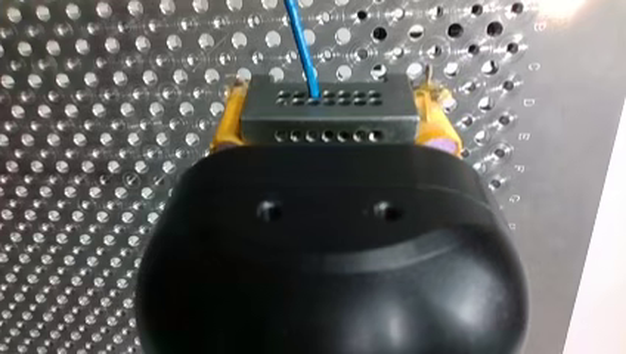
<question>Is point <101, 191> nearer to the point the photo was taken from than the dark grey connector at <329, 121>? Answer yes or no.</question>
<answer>No</answer>
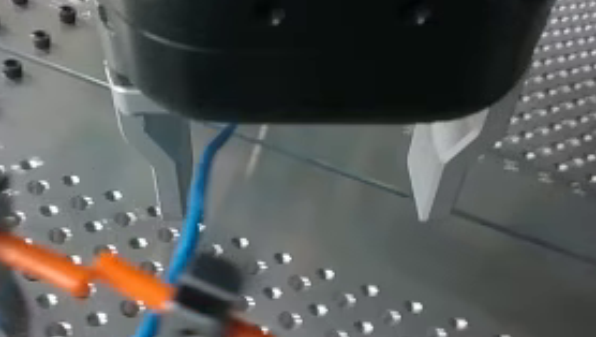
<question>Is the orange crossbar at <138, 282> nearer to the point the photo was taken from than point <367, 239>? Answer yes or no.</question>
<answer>Yes</answer>
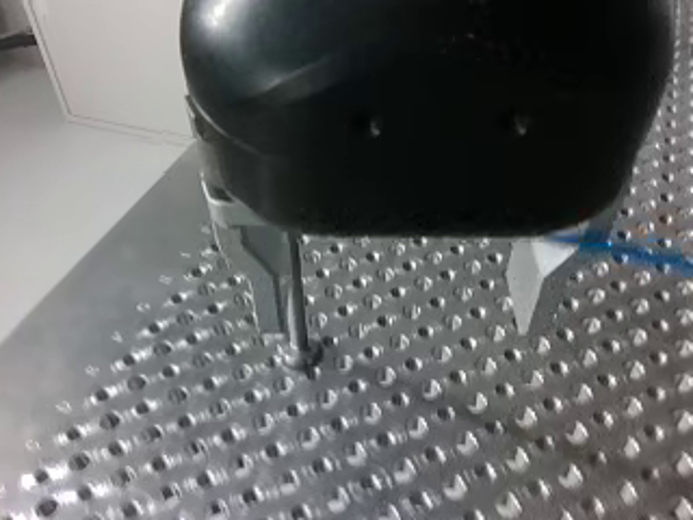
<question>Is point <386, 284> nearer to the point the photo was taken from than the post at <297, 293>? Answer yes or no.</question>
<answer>No</answer>
